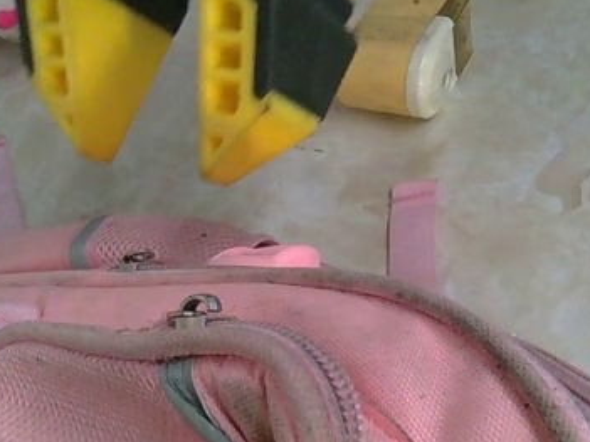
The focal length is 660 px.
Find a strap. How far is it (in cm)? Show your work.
Pixel: (412, 219)
Edge pixels: (389, 237), (434, 235)
Size in the image = √((434 − 389)² + (237 − 235)²) = 45 px
Real size ≈ 2.4 cm
Distance from the camera = focal length × real size ÷ size in the image = 660 × 2.4 ÷ 45 = 35.2 cm
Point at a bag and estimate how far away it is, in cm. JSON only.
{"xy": [0, 415], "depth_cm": 14.7}
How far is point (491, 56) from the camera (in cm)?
43.3
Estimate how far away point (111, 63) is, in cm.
23.5
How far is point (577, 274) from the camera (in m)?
0.312
